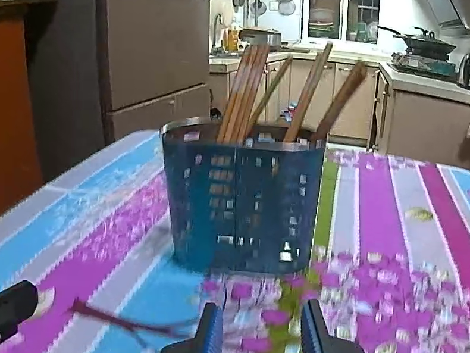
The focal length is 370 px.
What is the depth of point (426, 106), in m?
1.507
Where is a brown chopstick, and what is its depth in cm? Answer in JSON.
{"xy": [357, 73], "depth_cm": 30.7}
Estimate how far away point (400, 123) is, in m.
1.589
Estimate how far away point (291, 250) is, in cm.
35.7
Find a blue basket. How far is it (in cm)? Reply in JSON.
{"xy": [245, 202], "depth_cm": 32.8}
